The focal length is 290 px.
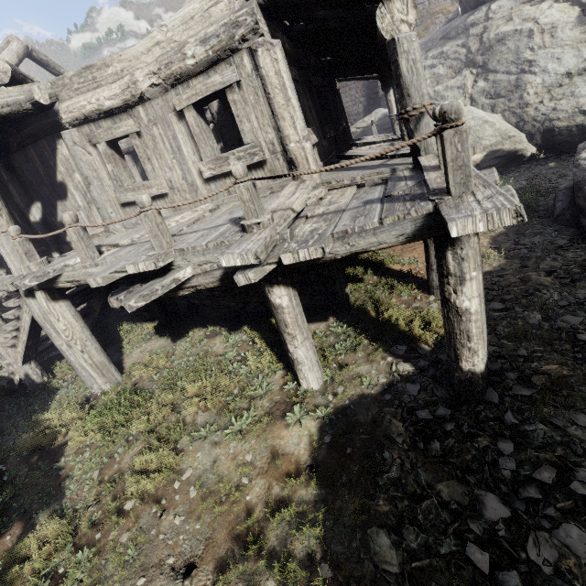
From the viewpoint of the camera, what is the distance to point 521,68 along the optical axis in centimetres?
1050

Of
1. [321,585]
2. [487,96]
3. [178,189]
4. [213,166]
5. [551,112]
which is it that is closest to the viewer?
[321,585]

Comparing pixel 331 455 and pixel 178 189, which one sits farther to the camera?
pixel 178 189

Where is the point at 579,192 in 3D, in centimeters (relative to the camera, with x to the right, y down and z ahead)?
(551, -193, 564)

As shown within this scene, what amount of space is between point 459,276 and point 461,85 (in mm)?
13575

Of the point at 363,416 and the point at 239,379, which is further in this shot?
the point at 239,379

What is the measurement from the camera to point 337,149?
888cm

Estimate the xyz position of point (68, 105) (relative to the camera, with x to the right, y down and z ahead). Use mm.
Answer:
(-4588, -3822, 5980)

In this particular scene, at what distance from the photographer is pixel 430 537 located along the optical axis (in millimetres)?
2715

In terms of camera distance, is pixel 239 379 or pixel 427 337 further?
pixel 239 379

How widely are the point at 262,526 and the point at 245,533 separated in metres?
0.19

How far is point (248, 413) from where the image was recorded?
181 inches

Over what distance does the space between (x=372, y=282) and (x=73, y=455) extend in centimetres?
649

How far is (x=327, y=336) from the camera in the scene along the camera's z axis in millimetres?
5559

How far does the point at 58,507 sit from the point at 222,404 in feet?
8.45

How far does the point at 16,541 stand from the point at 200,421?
2699 mm

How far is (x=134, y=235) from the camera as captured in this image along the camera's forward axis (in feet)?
17.3

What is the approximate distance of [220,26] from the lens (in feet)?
15.0

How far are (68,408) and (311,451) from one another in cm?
530

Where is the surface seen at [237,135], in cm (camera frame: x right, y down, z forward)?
(-148, -423, 785)

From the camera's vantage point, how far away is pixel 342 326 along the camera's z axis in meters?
5.75

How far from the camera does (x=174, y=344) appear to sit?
719 cm

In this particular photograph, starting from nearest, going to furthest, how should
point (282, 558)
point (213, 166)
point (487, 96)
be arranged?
point (282, 558) < point (213, 166) < point (487, 96)
